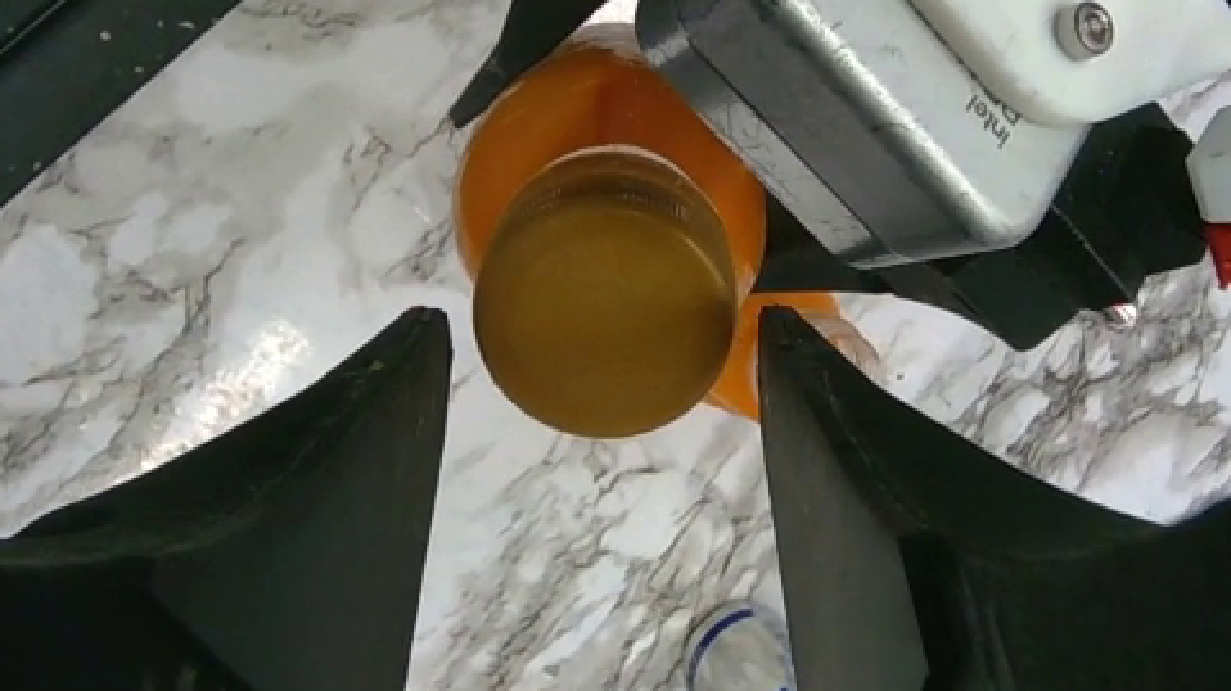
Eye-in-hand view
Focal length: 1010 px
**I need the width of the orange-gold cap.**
Close to 3.9 centimeters.

